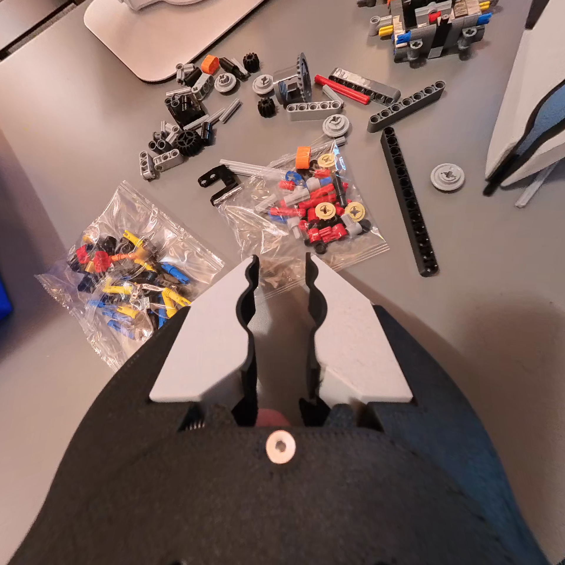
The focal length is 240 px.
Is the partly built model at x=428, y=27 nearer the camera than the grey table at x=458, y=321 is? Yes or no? no
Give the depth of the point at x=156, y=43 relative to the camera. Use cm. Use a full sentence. The estimated depth of the point at x=156, y=43 from the camera is 22.4 cm.
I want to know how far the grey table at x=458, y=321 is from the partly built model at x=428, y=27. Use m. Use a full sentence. The real-world distance between the grey table at x=458, y=321 and the partly built model at x=428, y=27 is approximately 0.195 m.
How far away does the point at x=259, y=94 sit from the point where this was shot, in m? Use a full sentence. The point at x=259, y=94 lies at roughly 0.194 m from the camera.
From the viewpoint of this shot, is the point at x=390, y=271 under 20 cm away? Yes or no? yes
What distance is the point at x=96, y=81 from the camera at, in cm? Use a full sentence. The z-distance from the camera to the point at x=96, y=81 is 23.1 cm.
